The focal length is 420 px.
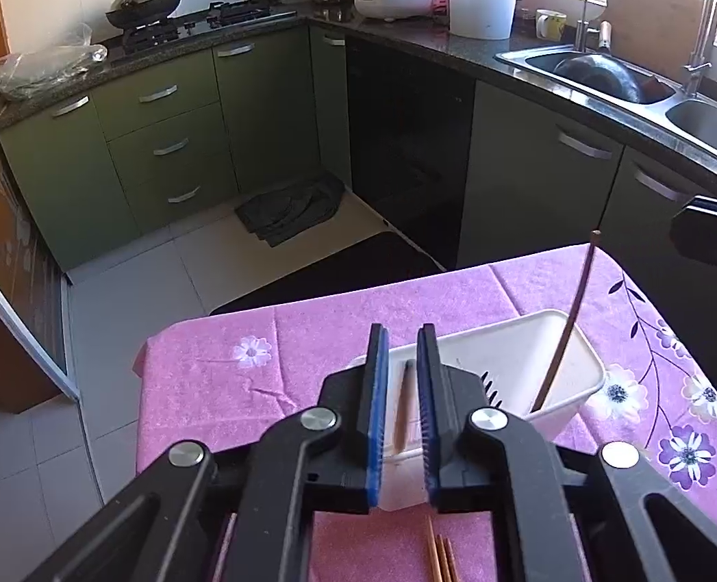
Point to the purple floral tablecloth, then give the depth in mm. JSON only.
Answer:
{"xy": [240, 404], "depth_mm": 389}

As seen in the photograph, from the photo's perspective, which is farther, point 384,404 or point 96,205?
point 96,205

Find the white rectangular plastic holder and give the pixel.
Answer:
(527, 348)

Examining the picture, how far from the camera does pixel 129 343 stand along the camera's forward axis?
1329mm

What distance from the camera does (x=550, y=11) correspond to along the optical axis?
0.983m

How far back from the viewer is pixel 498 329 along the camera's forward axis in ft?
0.800

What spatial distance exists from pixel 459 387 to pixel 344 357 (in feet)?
1.084

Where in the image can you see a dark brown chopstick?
(572, 313)

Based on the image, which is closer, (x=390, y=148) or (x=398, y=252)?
(x=390, y=148)

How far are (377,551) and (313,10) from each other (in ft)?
5.743

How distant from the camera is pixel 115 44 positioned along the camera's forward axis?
52.30 inches

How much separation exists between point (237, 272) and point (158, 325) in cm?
36.3

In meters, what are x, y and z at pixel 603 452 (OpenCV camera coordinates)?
(0.046, 0.033, 0.067)

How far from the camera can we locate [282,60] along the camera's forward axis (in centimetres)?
143.7

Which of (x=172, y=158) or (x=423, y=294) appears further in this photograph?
(x=172, y=158)

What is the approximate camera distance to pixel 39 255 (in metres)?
1.277

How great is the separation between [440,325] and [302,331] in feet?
0.480

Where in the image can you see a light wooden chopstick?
(404, 404)

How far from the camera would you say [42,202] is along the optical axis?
1236 millimetres

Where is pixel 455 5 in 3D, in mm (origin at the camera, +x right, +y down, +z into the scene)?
(262, -798, 966)

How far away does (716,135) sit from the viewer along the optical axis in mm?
704
